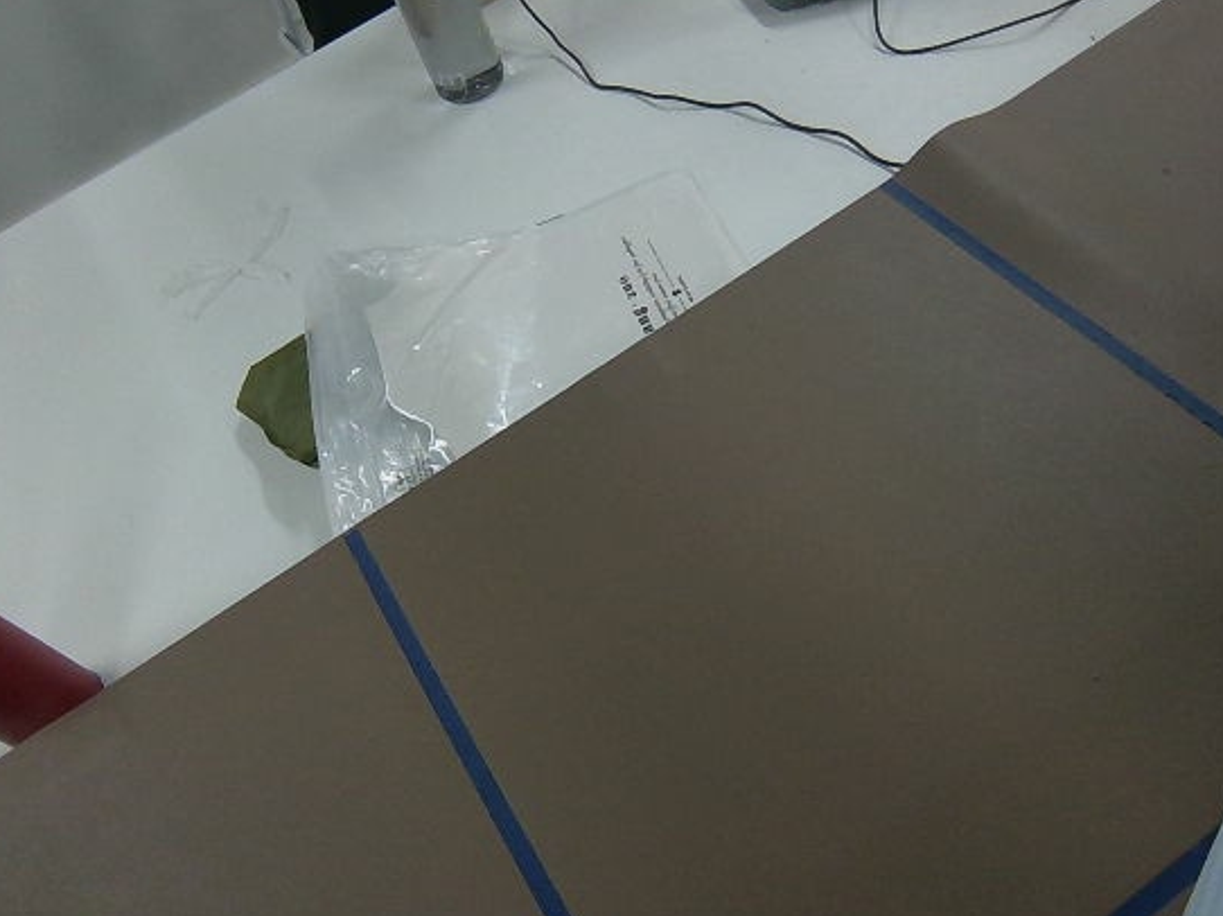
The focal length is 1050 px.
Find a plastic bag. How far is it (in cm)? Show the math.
Location: (438, 344)
Edge pixels: (312, 411), (683, 174)
Size in pixels = √((683 − 312)² + (411 − 174)²) = 440 px
True size ≈ 36.0 cm
Depth = focal length × true size / size in pixels = 1050 × 36.0 / 440 = 85.9 cm
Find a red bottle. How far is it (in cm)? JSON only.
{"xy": [3, 682], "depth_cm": 63.0}
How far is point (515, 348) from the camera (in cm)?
79.4
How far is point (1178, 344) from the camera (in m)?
0.56
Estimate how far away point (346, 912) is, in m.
0.49
